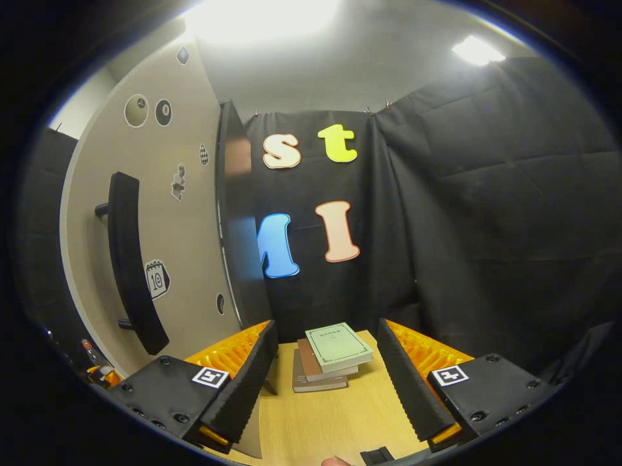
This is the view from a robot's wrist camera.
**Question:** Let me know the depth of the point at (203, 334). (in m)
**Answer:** around 0.226 m

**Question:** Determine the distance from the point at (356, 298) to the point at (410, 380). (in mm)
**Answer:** around 884 mm

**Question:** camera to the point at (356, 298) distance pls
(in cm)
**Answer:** around 89.1 cm

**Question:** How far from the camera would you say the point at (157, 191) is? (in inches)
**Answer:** around 7.4 in

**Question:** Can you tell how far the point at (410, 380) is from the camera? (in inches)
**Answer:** around 2.5 in

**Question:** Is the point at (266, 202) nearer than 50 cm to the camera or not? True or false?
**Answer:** false

